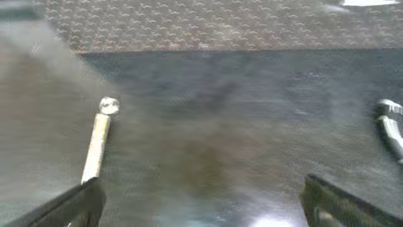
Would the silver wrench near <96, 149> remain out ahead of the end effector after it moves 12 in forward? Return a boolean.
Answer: false
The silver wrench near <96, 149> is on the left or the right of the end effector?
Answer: left
